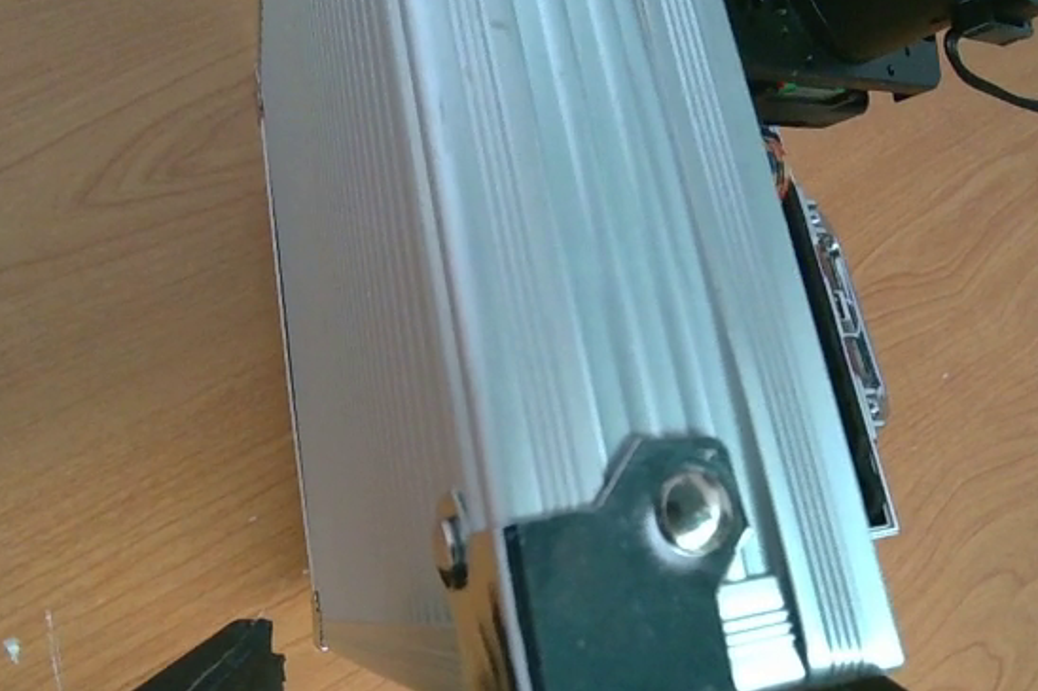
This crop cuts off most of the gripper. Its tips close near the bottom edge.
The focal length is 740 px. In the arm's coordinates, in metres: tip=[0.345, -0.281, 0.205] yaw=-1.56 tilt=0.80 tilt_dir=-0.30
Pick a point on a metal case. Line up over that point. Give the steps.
Metal case: pixel (588, 529)
Going straight down, the gripper lands at: (519, 669)
Error right in the picture ≈ -0.010 m, after correcting for the viewing angle (in raw pixels, the point is right of the landing spot)
Error up in the picture ≈ 0.010 m
Picture right, in the arm's axes = (cos(yaw), sin(yaw)) = (cos(-1.56), sin(-1.56)) = (0.011, -1.000)
Picture up, in the arm's axes = (-sin(yaw), cos(yaw)) = (1.000, 0.011)
Move = error right * picture right + error up * picture up = -0.010 * (0.011, -1.000) + 0.010 * (1.000, 0.011) = (0.010, 0.010) m
New position = tip + move = (0.345, -0.281) + (0.010, 0.010) = (0.355, -0.271) m
Length of the move = sqrt(0.010^2 + 0.010^2) = 0.014 m
Lined up before the move (within 0.02 m)? 0.014 < 0.02, so yes
